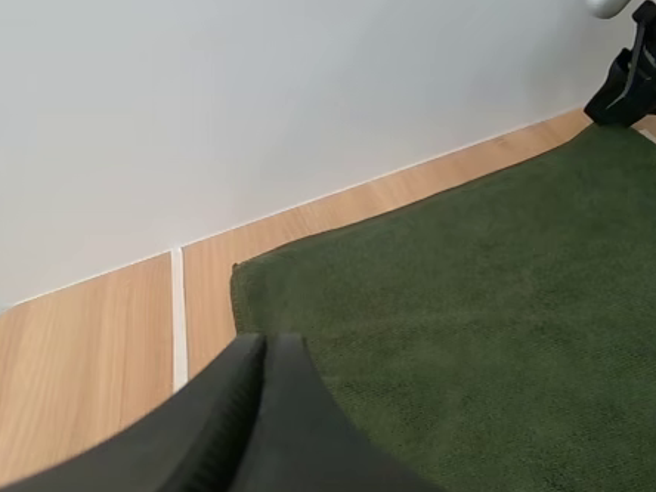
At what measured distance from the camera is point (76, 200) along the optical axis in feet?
1.67

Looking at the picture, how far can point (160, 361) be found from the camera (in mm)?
486

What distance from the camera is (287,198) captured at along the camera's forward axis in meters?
0.56

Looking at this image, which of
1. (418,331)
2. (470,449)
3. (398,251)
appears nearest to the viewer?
(470,449)

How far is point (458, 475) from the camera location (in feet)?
1.18

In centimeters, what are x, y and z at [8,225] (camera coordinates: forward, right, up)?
(51.4, -28.7, 1.9)

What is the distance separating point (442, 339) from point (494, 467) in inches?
3.81

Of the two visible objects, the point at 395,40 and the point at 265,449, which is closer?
the point at 265,449

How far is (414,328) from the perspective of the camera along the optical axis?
0.44 meters

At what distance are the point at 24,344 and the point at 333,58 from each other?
15.33 inches

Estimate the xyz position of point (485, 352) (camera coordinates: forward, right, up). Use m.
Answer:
(0.408, 0.111, -0.075)

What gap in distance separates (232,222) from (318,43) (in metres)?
0.20

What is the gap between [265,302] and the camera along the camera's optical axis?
19.42 inches

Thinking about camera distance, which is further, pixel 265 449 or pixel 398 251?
pixel 398 251

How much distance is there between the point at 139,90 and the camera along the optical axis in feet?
1.46

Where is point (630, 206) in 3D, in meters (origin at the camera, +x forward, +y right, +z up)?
(0.453, 0.241, 0.032)

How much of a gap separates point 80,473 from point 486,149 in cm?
52.7

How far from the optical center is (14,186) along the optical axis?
1.592 feet

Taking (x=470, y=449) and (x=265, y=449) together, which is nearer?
(x=265, y=449)

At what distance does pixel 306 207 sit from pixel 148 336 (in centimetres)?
18.7

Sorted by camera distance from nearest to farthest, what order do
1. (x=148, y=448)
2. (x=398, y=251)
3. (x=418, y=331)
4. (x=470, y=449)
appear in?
(x=148, y=448)
(x=470, y=449)
(x=418, y=331)
(x=398, y=251)

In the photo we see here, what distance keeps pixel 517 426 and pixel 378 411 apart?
0.09 metres

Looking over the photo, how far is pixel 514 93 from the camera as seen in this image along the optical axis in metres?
0.52
